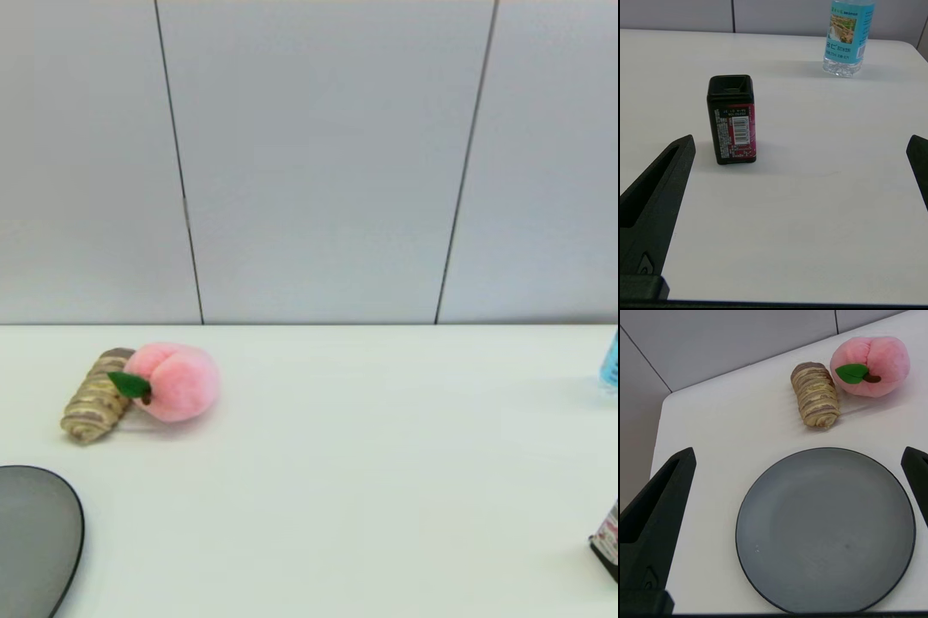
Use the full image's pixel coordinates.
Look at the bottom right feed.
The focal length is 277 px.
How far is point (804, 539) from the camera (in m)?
0.356
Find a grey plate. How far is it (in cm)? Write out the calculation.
Position in the image: (825, 528)
Endpoints: (736, 532), (914, 527)
Size in pixels = √((914 − 736)² + (532 − 527)²) = 178 px
Real size ≈ 22.3 cm
Depth = focal length × real size ÷ size in pixels = 277 × 22.3 ÷ 178 = 34.7 cm
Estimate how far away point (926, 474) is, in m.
0.101
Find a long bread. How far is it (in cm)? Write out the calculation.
Position in the image: (814, 394)
Endpoints: (797, 400), (836, 390)
Size in pixels = √((836 − 797)² + (400 − 390)²) = 40 px
Real size ≈ 6.6 cm
Depth = focal length × real size ÷ size in pixels = 277 × 6.6 ÷ 40 = 45.7 cm
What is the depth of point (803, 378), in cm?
47.4
